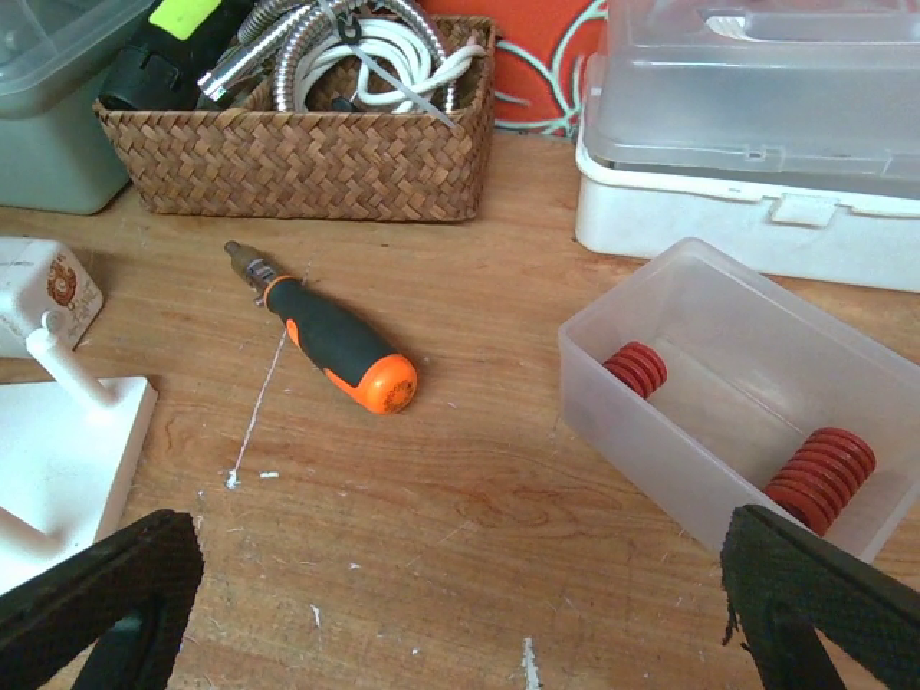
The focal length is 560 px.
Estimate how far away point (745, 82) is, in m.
0.294
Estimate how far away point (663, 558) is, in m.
0.262
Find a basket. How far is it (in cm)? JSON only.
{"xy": [250, 161], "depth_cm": 37.8}
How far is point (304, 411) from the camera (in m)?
0.316
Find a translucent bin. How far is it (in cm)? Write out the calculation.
Location: (768, 370)
Edges: (676, 519), (803, 300)
Apparent size = √((803 - 676)² + (519 - 300)²) = 253 px
Actual size ≈ 12.3 cm
Depth = focal length · actual size / apparent size = 560 · 12.3 / 253 = 27.2 cm
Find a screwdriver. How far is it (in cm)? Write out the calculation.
Location: (342, 345)
Edges: (298, 344), (334, 303)
Apparent size = √((334 - 298)² + (344 - 303)²) = 55 px
Actual size ≈ 3.1 cm
Depth = focal length · actual size / apparent size = 560 · 3.1 / 55 = 31.6 cm
